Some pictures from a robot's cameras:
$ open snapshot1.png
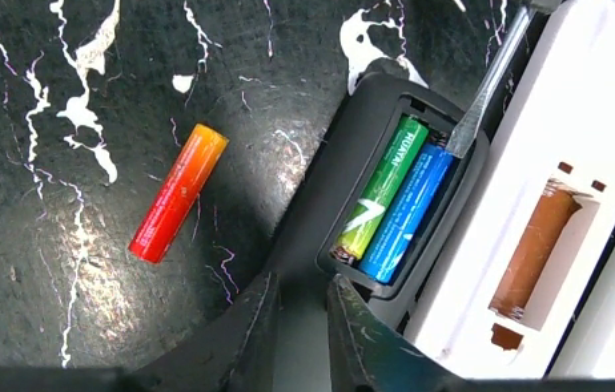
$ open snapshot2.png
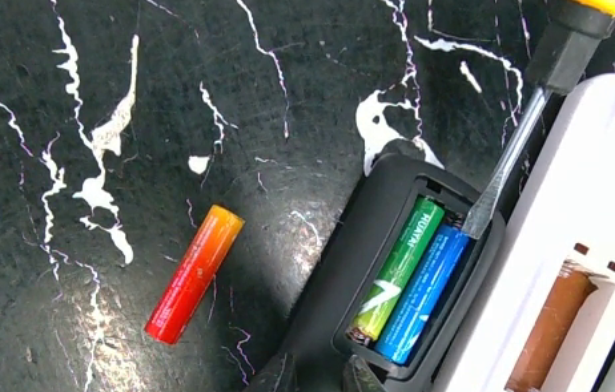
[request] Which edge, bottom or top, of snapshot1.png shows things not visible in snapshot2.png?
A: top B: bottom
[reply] B: bottom
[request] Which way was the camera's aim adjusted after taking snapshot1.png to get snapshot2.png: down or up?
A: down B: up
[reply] B: up
